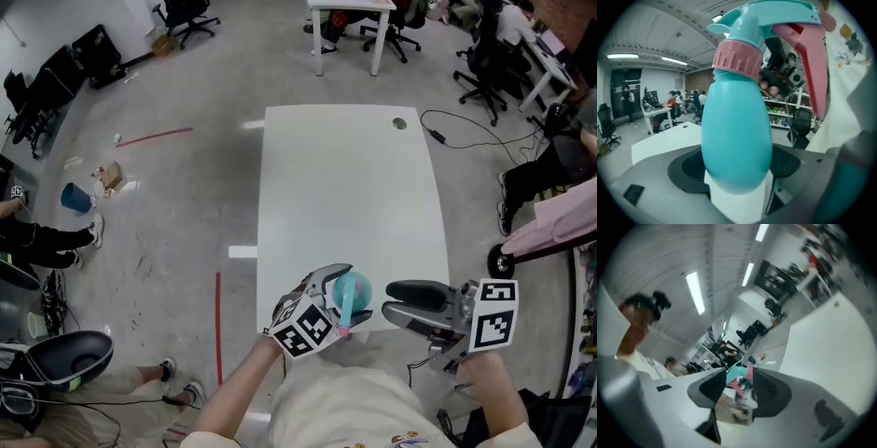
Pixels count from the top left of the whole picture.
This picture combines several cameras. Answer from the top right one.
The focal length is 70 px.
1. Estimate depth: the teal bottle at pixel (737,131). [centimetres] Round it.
6
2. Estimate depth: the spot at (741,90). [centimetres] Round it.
6
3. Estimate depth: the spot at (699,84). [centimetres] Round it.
375
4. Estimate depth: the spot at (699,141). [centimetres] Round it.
41
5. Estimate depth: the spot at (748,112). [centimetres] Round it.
6
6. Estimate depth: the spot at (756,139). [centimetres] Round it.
6
